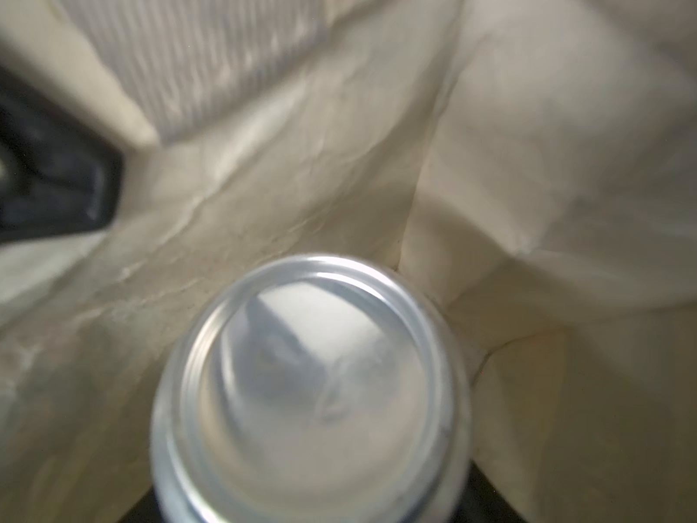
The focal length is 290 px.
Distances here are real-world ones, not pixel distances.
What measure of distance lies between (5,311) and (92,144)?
39mm

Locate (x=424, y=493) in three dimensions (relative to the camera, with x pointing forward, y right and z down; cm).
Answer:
(5.4, 1.3, 3.8)

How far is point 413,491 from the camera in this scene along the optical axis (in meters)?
0.054

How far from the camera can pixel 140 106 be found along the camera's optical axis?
0.166ft

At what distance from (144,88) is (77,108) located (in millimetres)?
13

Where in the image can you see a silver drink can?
(320, 389)

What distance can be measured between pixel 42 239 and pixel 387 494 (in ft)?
0.266

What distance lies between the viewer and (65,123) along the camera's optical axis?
4.9 cm

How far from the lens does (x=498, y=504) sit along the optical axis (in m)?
0.058

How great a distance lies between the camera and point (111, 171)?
55 millimetres

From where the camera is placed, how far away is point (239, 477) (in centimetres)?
5.0

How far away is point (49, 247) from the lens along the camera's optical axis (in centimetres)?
5.7

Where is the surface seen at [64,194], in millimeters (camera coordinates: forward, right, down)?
(53, -56, -12)

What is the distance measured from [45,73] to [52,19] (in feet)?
0.045

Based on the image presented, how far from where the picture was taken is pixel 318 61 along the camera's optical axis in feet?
0.216
